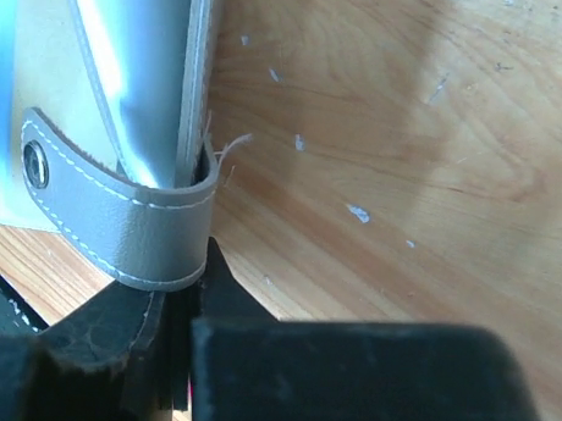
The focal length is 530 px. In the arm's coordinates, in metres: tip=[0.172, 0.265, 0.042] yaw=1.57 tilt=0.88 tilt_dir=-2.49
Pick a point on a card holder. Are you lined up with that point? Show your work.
Card holder: at (110, 65)
Where the gripper would land if it went straight down: (240, 218)
Error right in the picture ≈ -0.002 m
Error up in the picture ≈ 0.049 m
Picture right, in the arm's axes = (cos(yaw), sin(yaw)) = (cos(1.57), sin(1.57)) = (0.001, 1.000)
Picture up, in the arm's axes = (-sin(yaw), cos(yaw)) = (-1.000, 0.001)
Move = error right * picture right + error up * picture up = -0.002 * (0.001, 1.000) + 0.049 * (-1.000, 0.001) = (-0.049, -0.002) m
New position = tip + move = (0.172, 0.265) + (-0.049, -0.002) = (0.123, 0.263) m
Distance to move = sqrt((-0.049)^2 + (-0.002)^2) = 0.049 m
Lined up (within 0.02 m)? 0.049 >= 0.02, so no
